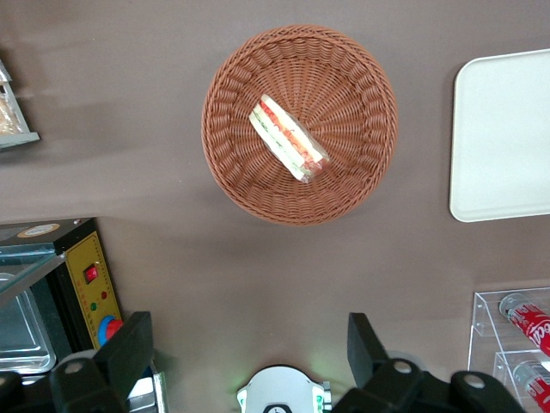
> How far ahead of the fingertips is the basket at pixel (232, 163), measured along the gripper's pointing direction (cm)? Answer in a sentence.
Along the gripper's pointing direction, the basket at pixel (232, 163) lies ahead of the fingertips by 40.1cm.
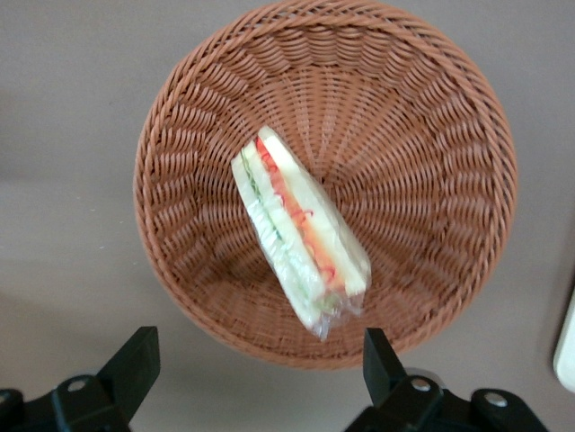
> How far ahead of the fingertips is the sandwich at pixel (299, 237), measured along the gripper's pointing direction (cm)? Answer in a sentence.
Along the gripper's pointing direction, the sandwich at pixel (299, 237) lies ahead of the fingertips by 7.4cm.
